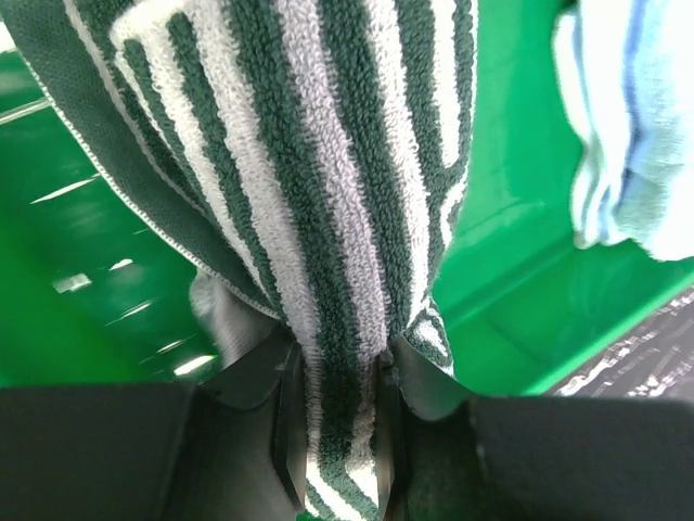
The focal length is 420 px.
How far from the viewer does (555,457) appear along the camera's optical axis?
1.21 inches

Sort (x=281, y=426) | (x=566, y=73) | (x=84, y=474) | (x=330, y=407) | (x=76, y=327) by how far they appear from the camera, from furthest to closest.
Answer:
(x=566, y=73) → (x=76, y=327) → (x=330, y=407) → (x=281, y=426) → (x=84, y=474)

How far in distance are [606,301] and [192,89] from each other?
9.87 inches

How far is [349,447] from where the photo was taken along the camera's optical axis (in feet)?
0.406

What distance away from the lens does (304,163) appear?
3.38 inches

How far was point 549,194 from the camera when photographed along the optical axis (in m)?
0.253

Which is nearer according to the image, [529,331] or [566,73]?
[566,73]

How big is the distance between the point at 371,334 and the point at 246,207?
43 mm

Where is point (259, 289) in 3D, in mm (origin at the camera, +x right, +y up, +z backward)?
(-24, -7, -113)

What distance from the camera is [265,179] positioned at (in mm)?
88

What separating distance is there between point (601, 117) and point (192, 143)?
21.6 centimetres

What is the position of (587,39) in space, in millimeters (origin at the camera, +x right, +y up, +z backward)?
(112, 106, -197)

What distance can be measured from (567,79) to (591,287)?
12.1cm

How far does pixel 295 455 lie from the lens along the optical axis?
0.276 ft

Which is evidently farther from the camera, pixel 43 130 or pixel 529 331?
pixel 529 331

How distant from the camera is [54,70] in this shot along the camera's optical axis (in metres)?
0.102

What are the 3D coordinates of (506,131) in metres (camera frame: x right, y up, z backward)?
(0.082, 0.069, -0.218)

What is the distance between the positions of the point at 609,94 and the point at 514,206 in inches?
2.80

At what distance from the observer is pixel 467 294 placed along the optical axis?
10.11 inches

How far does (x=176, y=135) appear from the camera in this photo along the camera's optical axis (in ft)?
0.291

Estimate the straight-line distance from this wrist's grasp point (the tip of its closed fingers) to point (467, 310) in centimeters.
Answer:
13.3

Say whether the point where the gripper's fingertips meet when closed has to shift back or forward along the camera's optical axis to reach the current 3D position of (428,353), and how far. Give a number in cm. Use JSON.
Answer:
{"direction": "back", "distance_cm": 2.1}

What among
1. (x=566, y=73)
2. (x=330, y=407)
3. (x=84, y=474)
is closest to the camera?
(x=84, y=474)

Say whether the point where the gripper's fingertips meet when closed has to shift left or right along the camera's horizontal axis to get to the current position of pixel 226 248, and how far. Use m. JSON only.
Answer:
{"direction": "left", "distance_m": 0.031}

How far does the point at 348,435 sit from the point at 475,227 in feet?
0.502

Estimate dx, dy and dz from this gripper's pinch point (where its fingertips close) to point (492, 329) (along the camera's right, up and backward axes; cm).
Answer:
(8.7, -1.9, -9.9)

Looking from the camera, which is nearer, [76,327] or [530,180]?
[76,327]
